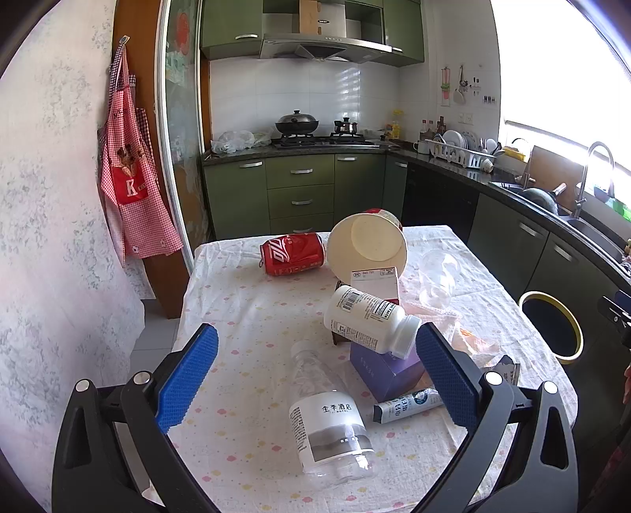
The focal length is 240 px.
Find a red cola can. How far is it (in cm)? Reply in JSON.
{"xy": [294, 253], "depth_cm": 43.6}
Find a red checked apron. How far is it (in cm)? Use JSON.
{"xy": [130, 174], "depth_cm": 73.3}
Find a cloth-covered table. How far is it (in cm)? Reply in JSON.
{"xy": [245, 316], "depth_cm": 36.1}
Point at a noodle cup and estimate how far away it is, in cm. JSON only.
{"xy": [369, 245], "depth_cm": 37.6}
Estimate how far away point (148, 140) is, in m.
0.728
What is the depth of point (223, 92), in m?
1.532
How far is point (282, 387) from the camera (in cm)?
26.2
